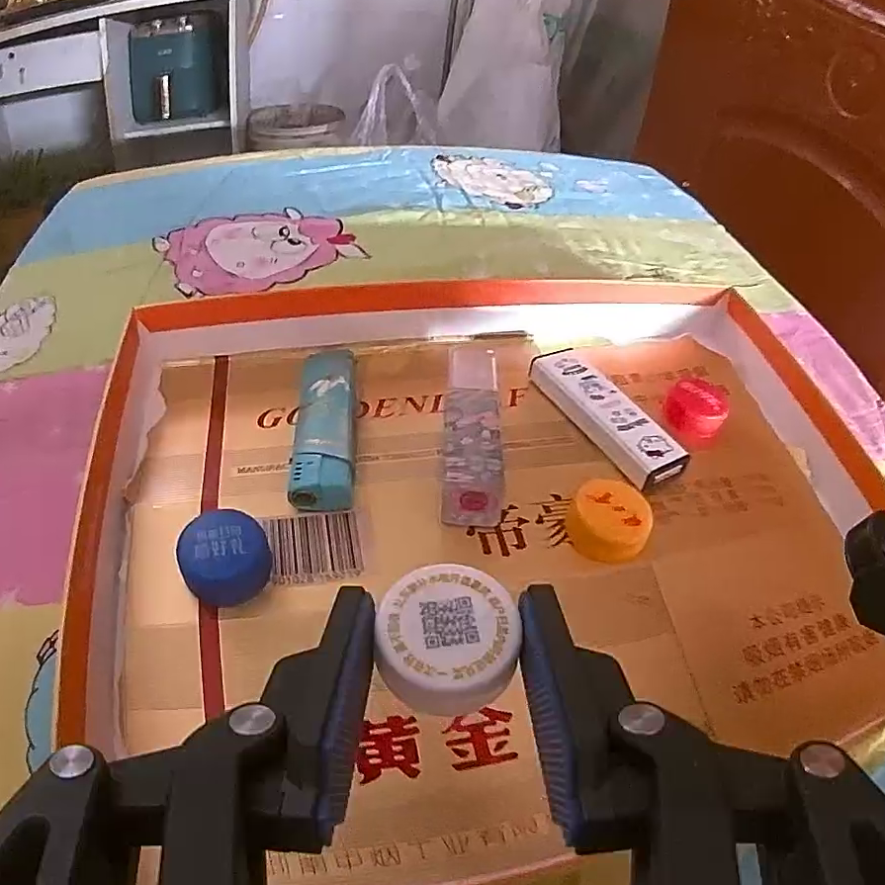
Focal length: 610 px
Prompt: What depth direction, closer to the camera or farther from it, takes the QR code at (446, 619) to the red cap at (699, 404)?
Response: Farther

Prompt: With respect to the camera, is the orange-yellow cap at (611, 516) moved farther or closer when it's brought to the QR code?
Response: Closer

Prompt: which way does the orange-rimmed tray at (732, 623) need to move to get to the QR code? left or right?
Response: Left

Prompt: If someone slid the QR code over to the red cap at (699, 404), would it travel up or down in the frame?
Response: Up

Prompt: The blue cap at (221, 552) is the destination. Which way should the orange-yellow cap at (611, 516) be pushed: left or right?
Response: Left

